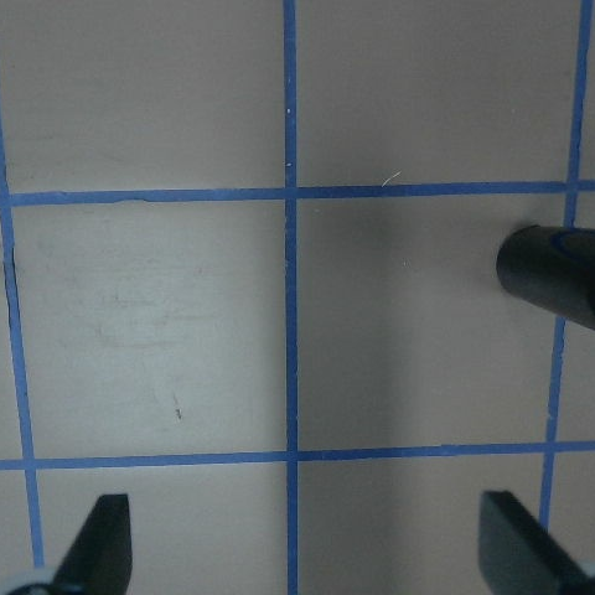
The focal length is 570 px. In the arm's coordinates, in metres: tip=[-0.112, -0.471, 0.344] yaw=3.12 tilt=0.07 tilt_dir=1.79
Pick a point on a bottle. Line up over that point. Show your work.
Bottle: at (588, 275)
Going straight down, the gripper lands at: (263, 296)
Gap right in the picture ≈ 0.201 m
Gap up in the picture ≈ 0.034 m
Picture right, in the arm's axes = (cos(yaw), sin(yaw)) = (cos(3.12), sin(3.12)) = (-1.000, 0.022)
Picture up, in the arm's axes = (-sin(yaw), cos(yaw)) = (-0.022, -1.000)
Move = gap right × picture right + gap up × picture up = 0.201 × (-1.000, 0.022) + 0.034 × (-0.022, -1.000) = (-0.202, -0.030) m
Target = tip + move = (-0.112, -0.471) + (-0.202, -0.030) = (-0.314, -0.501) m
Distance to move = √((-0.202)² + (-0.030)²) = 0.204 m
Lined up to begin with (within 0.02 m)? 0.204 ≥ 0.02, so no
